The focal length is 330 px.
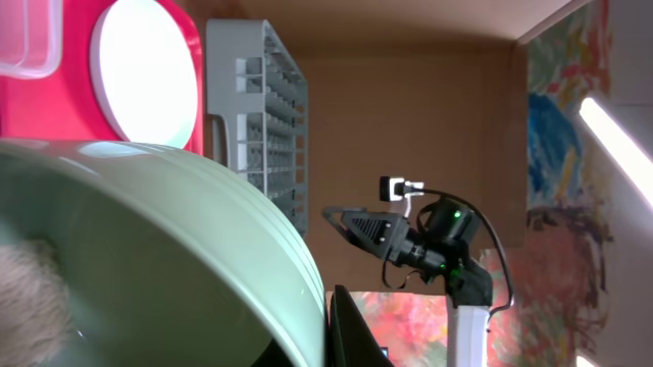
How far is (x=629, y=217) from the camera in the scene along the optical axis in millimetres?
1341

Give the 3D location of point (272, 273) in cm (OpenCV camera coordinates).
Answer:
(-1.2, 1.9, 7.1)

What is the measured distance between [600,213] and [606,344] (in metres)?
0.623

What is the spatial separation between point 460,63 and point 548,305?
4.888 feet

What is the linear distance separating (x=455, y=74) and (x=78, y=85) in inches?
38.22

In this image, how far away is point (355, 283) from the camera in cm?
109.0

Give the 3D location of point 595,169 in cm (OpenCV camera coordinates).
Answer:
(119.0, -6.6, 145.4)

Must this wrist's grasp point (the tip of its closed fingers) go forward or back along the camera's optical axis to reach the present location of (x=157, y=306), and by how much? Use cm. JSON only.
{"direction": "forward", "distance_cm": 2.2}

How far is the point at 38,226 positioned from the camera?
0.104 m

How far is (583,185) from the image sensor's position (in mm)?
1537

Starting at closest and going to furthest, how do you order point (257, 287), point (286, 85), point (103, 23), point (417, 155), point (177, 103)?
1. point (257, 287)
2. point (103, 23)
3. point (177, 103)
4. point (286, 85)
5. point (417, 155)

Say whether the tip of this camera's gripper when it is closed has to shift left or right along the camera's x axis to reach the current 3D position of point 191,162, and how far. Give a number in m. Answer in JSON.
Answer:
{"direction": "left", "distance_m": 0.034}

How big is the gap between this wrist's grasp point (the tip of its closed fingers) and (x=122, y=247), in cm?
7.0

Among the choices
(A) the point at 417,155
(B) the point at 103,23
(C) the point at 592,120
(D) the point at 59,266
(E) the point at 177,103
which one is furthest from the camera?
(C) the point at 592,120

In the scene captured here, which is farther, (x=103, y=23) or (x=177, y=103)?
(x=177, y=103)

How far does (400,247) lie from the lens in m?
0.468

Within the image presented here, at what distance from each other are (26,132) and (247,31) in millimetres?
384

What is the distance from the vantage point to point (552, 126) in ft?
5.087

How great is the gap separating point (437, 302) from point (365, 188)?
133.6cm

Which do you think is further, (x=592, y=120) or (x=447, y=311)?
(x=592, y=120)

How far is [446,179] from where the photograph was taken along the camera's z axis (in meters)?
1.021

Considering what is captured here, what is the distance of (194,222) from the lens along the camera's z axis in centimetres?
6.5

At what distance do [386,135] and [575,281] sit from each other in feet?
4.537

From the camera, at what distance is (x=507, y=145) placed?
3.253ft

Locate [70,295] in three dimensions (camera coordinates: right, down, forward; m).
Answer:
(-0.089, 0.038, 0.113)

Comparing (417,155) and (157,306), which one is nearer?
(157,306)

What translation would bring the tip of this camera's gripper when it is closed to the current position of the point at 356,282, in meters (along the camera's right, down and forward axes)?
(0.097, 0.290, 0.994)
